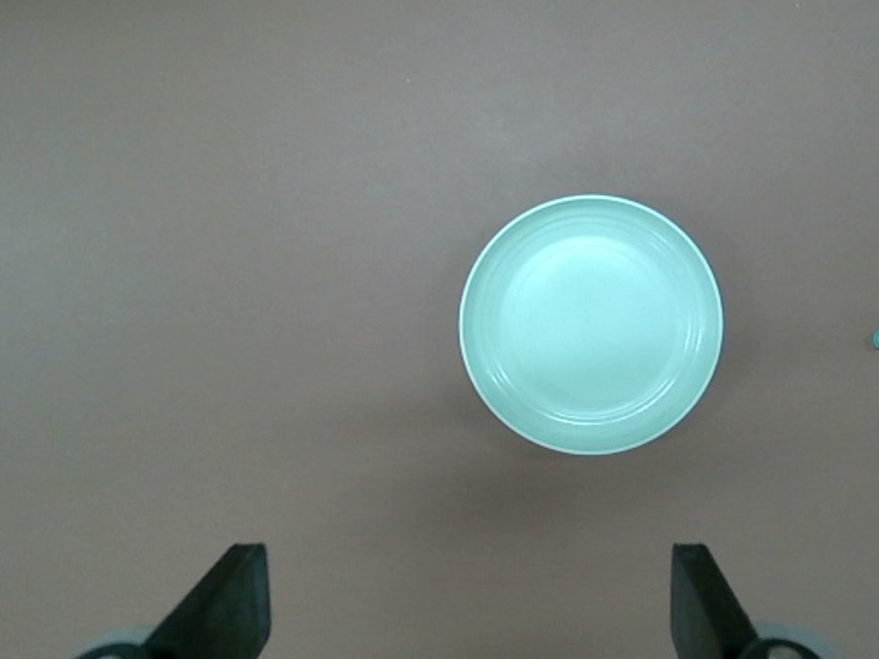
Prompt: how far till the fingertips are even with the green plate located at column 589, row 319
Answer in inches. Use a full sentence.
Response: Only counting the approach direction, the green plate is forward of the fingertip plane by 14.6 inches.

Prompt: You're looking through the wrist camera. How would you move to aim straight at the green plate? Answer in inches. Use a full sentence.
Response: To point right at the green plate, I need to shift 2.7 inches to the right and 0.6 inches up.

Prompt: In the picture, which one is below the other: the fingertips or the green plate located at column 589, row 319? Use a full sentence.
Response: The fingertips appear below the green plate located at column 589, row 319 in the picture.

